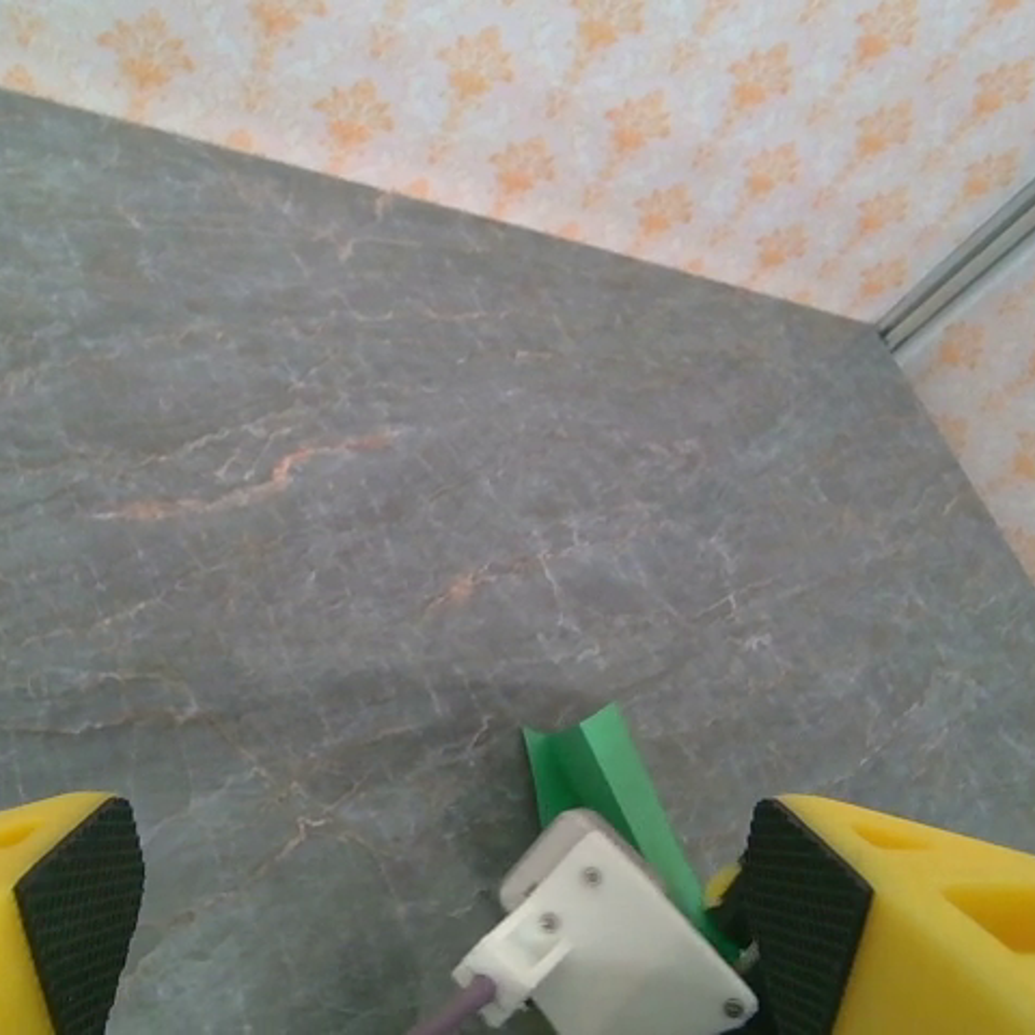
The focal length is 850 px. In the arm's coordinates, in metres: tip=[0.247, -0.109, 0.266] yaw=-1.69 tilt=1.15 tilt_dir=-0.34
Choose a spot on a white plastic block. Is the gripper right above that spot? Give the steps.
White plastic block: at (628, 949)
Where the gripper would land: below the picture
Error right in the picture ≈ 0.127 m
Error up in the picture ≈ 0.020 m
Picture right, in the arm's axes = (cos(yaw), sin(yaw)) = (cos(-1.69), sin(-1.69)) = (-0.119, -0.993)
Picture up, in the arm's axes = (-sin(yaw), cos(yaw)) = (0.993, -0.119)
Move = error right * picture right + error up * picture up = 0.127 * (-0.119, -0.993) + 0.020 * (0.993, -0.119) = (0.005, -0.128) m
New position = tip + move = (0.247, -0.109) + (0.005, -0.128) = (0.252, -0.237) m
Distance to move = sqrt(0.005^2 + (-0.128)^2) = 0.128 m
Lined up (within 0.02 m)? 0.128 >= 0.02, so no
